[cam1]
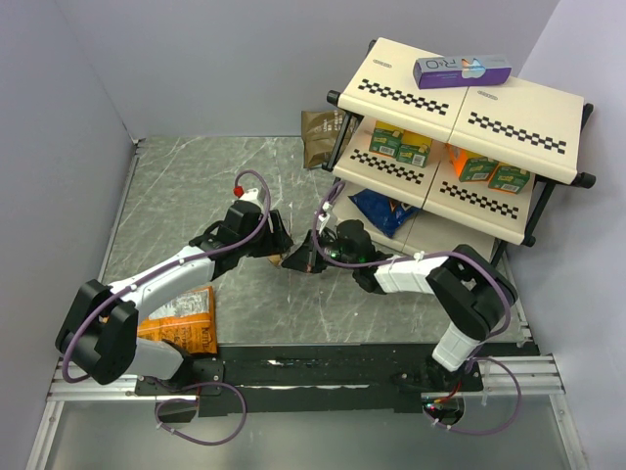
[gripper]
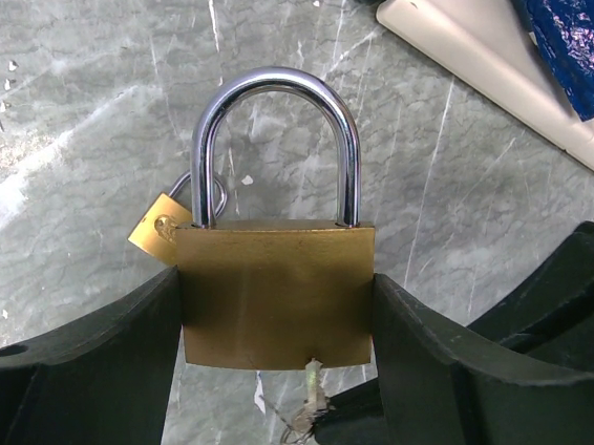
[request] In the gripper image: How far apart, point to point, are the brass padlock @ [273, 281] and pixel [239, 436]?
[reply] 175mm
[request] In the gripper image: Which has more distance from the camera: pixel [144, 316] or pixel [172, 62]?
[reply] Pixel [172, 62]
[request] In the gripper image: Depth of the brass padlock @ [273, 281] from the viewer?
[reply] 134mm
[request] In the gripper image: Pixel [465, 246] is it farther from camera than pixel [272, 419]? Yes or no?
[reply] Yes
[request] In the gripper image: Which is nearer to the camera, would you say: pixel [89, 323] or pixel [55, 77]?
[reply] Pixel [89, 323]
